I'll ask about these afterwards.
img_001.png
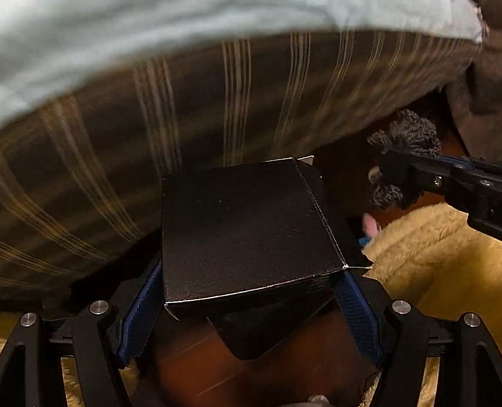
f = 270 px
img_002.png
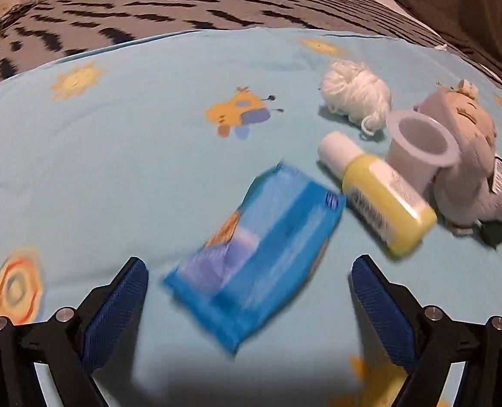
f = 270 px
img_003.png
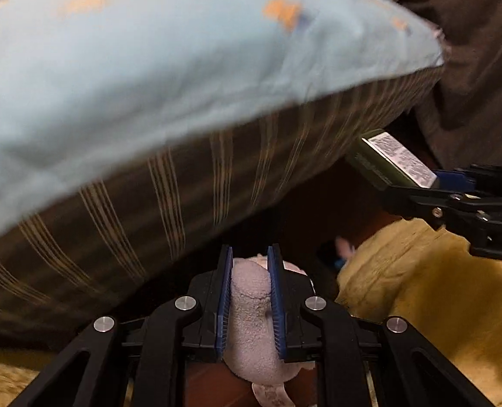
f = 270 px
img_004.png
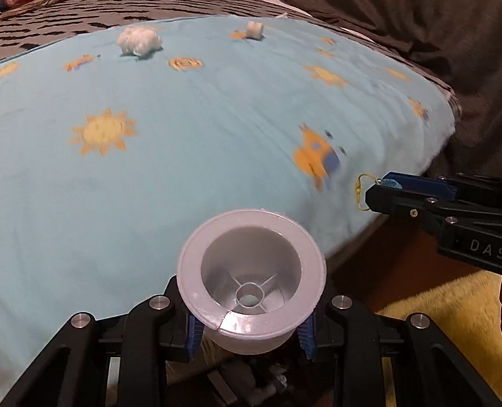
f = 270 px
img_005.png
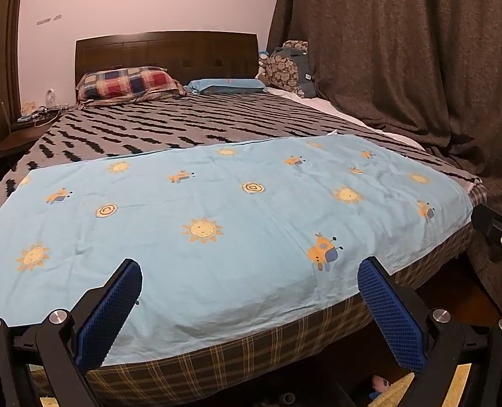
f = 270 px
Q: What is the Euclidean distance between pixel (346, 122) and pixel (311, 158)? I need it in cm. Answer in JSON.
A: {"answer_cm": 63.0}
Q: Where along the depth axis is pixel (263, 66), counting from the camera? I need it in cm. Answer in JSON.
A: {"answer_cm": 201.9}
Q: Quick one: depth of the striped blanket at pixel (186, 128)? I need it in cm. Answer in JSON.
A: {"answer_cm": 93.5}
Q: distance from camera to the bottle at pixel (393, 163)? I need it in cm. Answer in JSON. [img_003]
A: {"answer_cm": 15.1}
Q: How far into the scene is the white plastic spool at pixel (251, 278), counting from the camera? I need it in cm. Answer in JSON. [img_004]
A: {"answer_cm": 10.0}
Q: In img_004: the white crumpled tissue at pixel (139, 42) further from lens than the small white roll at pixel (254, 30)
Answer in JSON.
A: {"answer": false}
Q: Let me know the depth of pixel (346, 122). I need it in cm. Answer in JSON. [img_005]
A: {"answer_cm": 119.1}
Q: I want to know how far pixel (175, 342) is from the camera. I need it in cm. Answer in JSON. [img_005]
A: {"answer_cm": 26.7}
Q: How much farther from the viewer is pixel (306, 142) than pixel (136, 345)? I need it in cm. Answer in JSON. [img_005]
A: {"answer_cm": 58.1}
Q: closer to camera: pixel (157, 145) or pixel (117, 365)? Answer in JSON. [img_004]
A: {"answer": "pixel (117, 365)"}
